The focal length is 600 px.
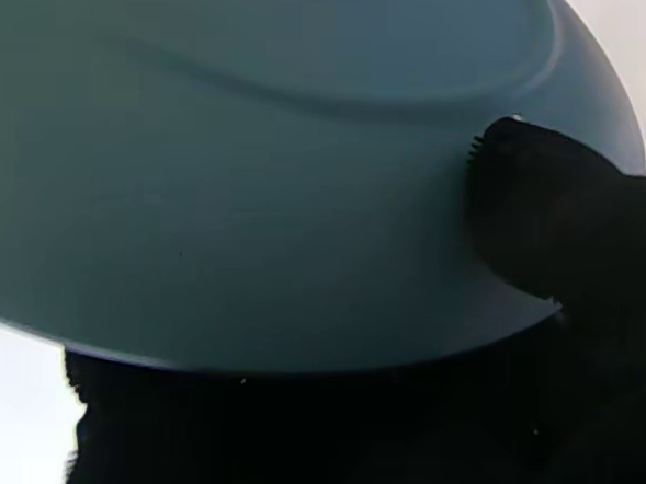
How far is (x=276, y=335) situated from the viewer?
88mm

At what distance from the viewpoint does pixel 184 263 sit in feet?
0.30

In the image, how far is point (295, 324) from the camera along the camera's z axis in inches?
3.49

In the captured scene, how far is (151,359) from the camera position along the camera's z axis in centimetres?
8.3

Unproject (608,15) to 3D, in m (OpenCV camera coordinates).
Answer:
(0.270, -0.216, 0.515)

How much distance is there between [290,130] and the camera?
10.2cm

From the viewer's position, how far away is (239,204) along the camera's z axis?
0.10 meters

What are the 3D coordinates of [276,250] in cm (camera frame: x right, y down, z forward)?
(-0.6, 0.1, 9.3)

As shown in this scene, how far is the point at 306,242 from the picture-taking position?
9.5 cm

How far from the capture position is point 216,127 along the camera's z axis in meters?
0.10

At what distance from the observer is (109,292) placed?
0.09m

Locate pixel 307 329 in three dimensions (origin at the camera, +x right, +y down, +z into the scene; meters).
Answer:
(-0.002, 0.012, 0.089)
